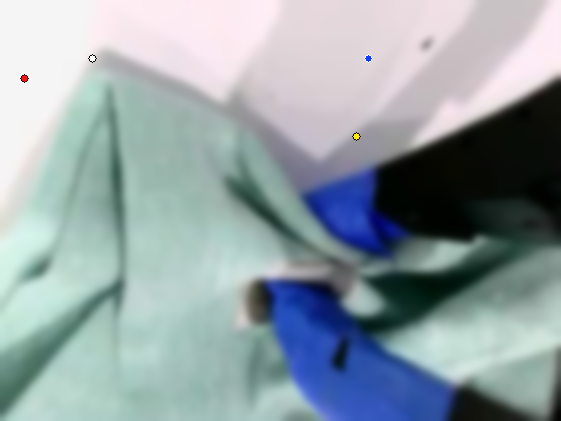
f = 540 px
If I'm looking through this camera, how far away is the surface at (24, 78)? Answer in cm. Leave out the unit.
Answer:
11.9
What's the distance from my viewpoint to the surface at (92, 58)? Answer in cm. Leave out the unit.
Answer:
12.2
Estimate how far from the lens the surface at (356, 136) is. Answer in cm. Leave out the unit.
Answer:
15.0
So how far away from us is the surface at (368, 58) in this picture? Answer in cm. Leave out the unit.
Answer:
14.2
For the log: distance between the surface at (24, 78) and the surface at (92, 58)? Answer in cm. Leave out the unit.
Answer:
1.6
